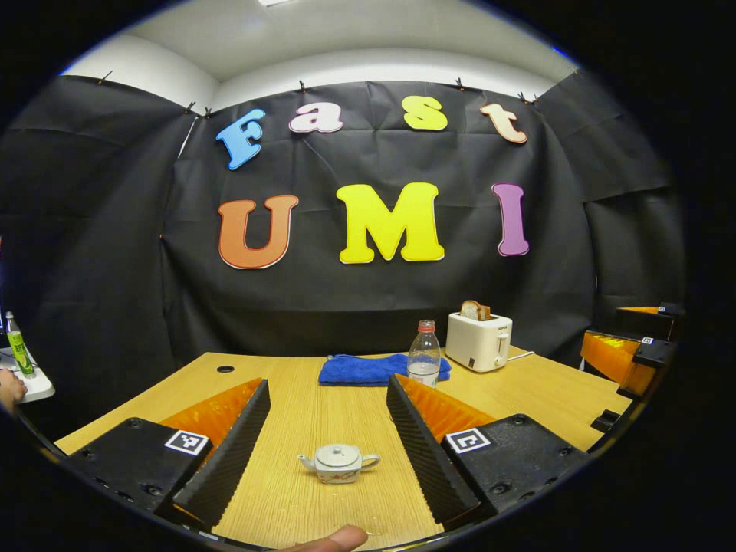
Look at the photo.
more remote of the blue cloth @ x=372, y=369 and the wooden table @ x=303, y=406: the blue cloth
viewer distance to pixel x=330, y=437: 0.330 meters
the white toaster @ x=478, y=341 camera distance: 0.562 meters
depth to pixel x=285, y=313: 0.732 meters
